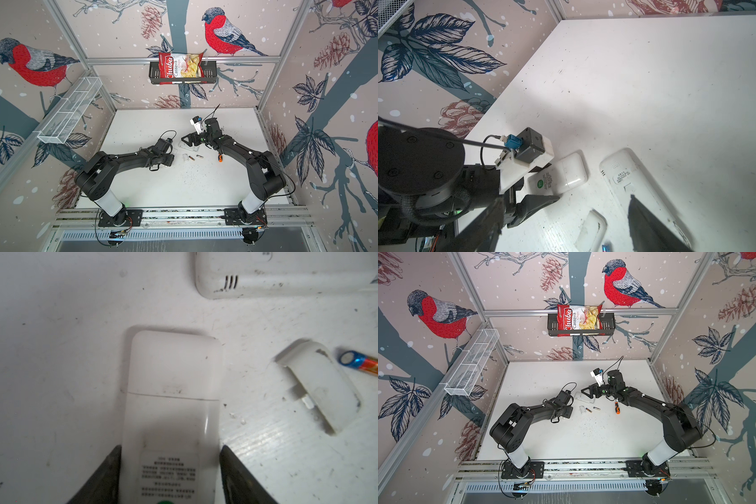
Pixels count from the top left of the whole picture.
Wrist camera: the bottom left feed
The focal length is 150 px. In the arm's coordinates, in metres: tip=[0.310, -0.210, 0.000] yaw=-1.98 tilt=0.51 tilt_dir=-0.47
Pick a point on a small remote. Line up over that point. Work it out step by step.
Small remote: at (173, 374)
Spot straight below the gripper: (170, 453)
Offset right in the picture ≈ 0.002 m
Offset up in the picture ≈ 0.046 m
Picture right, in the arm's axes = (cos(yaw), sin(yaw)) = (cos(-1.98), sin(-1.98)) = (-0.398, -0.917)
Picture up, in the arm's axes = (-sin(yaw), cos(yaw)) = (0.917, -0.398)
Move = offset right × picture right + offset up × picture up = 0.002 × (-0.398, -0.917) + 0.046 × (0.917, -0.398) = (0.041, -0.020) m
New position = tip + move = (0.310, -0.210) + (0.041, -0.020) = (0.351, -0.230) m
Distance to move = √(0.041² + (-0.020)²) = 0.046 m
Already lined up (within 0.02 m)? 0.046 ≥ 0.02, so no
